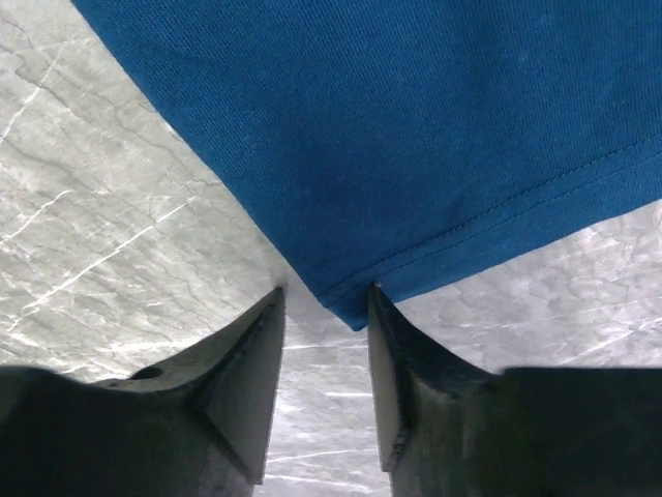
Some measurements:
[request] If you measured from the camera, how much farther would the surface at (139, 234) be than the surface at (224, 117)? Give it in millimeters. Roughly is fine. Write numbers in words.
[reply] twenty-eight millimetres
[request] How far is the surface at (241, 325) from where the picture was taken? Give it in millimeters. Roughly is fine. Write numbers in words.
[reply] one hundred five millimetres
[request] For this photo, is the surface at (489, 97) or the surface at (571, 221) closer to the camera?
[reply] the surface at (489, 97)
